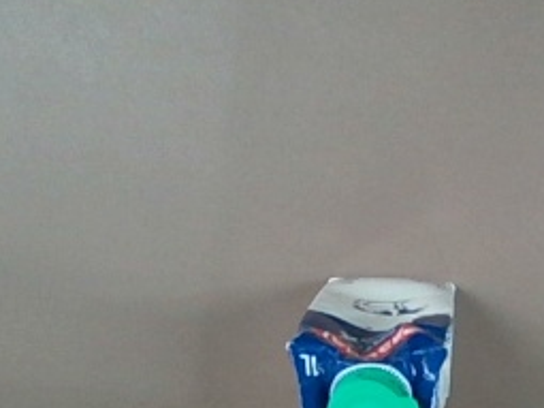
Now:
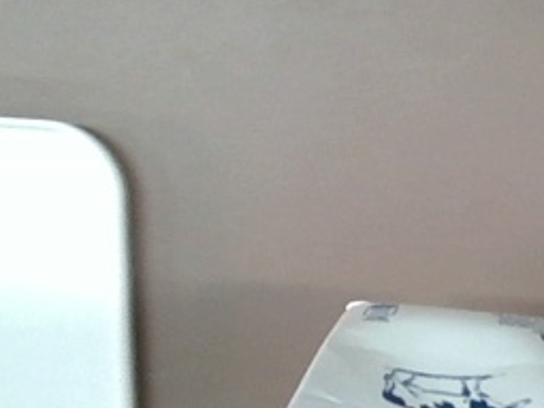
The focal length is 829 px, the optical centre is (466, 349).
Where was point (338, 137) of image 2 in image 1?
out of view
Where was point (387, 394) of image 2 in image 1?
moved
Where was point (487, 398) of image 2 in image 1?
moved
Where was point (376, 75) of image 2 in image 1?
out of view
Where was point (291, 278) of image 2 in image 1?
out of view
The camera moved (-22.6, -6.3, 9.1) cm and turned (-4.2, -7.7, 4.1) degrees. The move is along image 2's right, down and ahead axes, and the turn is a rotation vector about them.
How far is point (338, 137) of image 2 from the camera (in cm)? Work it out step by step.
In image 1: out of view, so can't triangulate
Depth by eye ≈ 39.6 cm
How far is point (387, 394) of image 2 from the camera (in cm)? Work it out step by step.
In image 1: it moved, so can't triangulate
Depth by eye ≈ 18.9 cm
